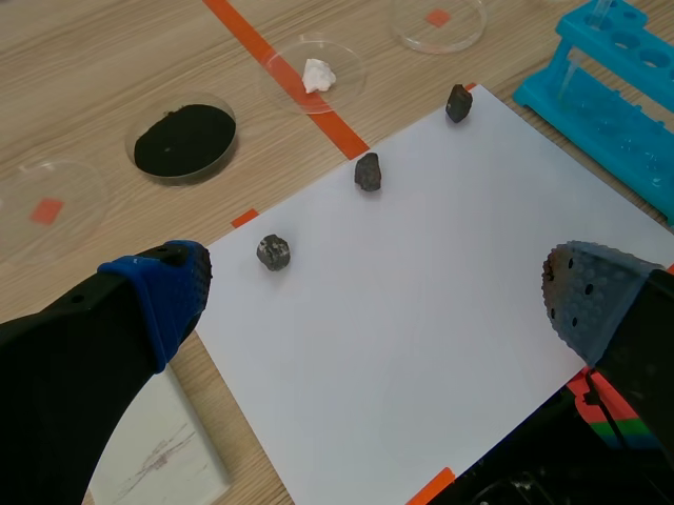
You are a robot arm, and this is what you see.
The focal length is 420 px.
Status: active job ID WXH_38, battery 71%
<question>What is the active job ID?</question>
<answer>The active job ID is WXH_38.</answer>
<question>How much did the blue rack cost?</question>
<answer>Can't tell from the photo.</answer>
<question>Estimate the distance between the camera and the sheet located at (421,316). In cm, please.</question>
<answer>26</answer>
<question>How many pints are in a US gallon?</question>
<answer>There are 8 pints in a US gallon.</answer>
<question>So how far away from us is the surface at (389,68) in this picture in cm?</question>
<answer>36</answer>
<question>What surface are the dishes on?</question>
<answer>They are on a light wood-grain tabletop.</answer>
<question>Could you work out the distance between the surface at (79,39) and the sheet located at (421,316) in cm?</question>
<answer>42</answer>
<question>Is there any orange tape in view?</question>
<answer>Yes, there is.</answer>
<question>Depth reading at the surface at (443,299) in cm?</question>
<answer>27</answer>
